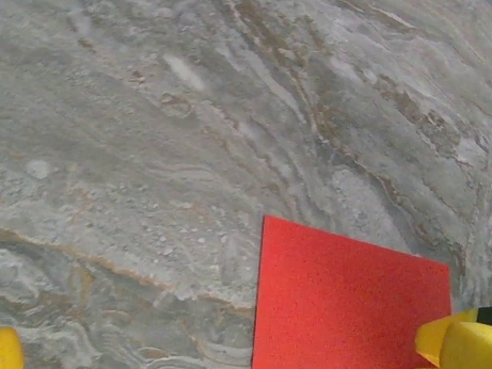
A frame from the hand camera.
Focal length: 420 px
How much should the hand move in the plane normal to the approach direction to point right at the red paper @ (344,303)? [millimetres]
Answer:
Move the gripper 83 millimetres right and 129 millimetres down.
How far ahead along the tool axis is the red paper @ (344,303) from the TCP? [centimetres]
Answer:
16.6 centimetres more.
